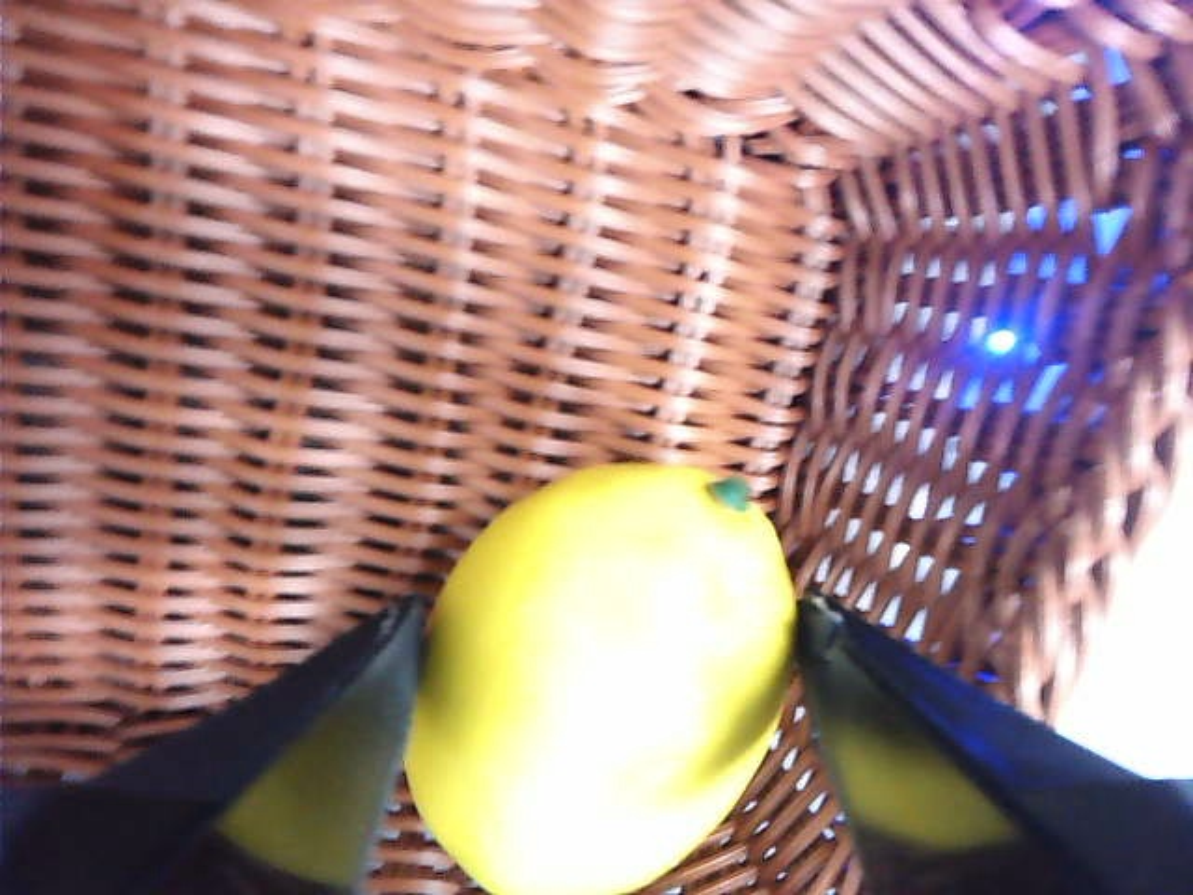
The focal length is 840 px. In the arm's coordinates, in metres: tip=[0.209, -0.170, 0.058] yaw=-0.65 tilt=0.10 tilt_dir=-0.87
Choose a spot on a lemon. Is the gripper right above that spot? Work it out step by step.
Lemon: pixel (599, 674)
Going straight down, the gripper lands at: (617, 652)
Offset right in the picture ≈ -0.003 m
Offset up in the picture ≈ 0.004 m
Picture right, in the arm's axes = (cos(yaw), sin(yaw)) = (cos(-0.65), sin(-0.65)) = (0.796, -0.605)
Picture up, in the arm's axes = (-sin(yaw), cos(yaw)) = (0.605, 0.796)
Move = offset right × picture right + offset up × picture up = -0.003 × (0.796, -0.605) + 0.004 × (0.605, 0.796) = (0.000, 0.005) m
Goal = tip + move = (0.209, -0.170) + (0.000, 0.005) = (0.209, -0.165) m
Length of the move = √(0.000² + 0.005²) = 0.005 m
Lined up (within 0.02 m)? 0.005 < 0.02, so yes
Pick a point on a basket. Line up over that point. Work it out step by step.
Basket: pixel (282, 319)
Going straight down, the gripper lands at: (617, 652)
Offset right in the picture ≈ -0.051 m
Offset up in the picture ≈ 0.042 m
Picture right, in the arm's axes = (cos(yaw), sin(yaw)) = (cos(-0.65), sin(-0.65)) = (0.796, -0.605)
Picture up, in the arm's axes = (-sin(yaw), cos(yaw)) = (0.605, 0.796)
Move = offset right × picture right + offset up × picture up = -0.051 × (0.796, -0.605) + 0.042 × (0.605, 0.796) = (-0.015, 0.064) m
Goal = tip + move = (0.209, -0.170) + (-0.015, 0.064) = (0.194, -0.106) m
Length of the move = √((-0.015)² + 0.064²) = 0.066 m
Lined up already (within 0.02 m)? 0.066 ≥ 0.02, so no
